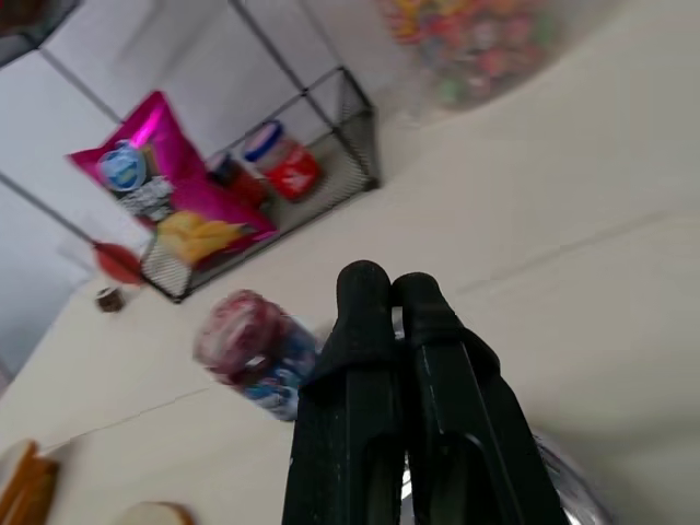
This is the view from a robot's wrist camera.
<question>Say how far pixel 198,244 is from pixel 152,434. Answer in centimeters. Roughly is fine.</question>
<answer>Taking depth into account, pixel 198,244 and pixel 152,434 are 20 centimetres apart.</answer>
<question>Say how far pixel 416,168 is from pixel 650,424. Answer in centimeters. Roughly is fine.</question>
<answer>Taking depth into account, pixel 416,168 and pixel 650,424 are 28 centimetres apart.</answer>
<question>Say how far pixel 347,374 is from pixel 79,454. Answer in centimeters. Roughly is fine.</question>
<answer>Taking depth into account, pixel 347,374 and pixel 79,454 are 50 centimetres apart.</answer>
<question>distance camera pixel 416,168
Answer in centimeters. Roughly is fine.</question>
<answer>Relative to the camera, pixel 416,168 sits at a depth of 40 centimetres.</answer>
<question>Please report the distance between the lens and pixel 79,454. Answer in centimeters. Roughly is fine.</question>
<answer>Pixel 79,454 has a depth from the camera of 44 centimetres.</answer>
